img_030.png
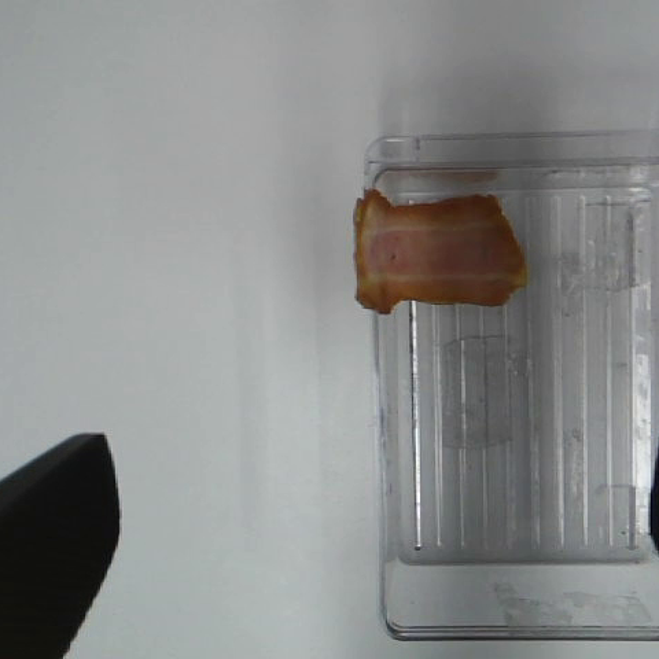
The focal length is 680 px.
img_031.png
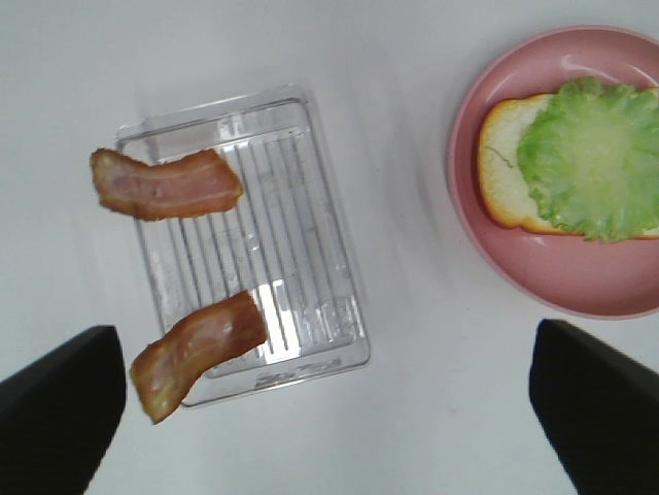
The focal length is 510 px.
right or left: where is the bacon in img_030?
right

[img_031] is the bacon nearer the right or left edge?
left

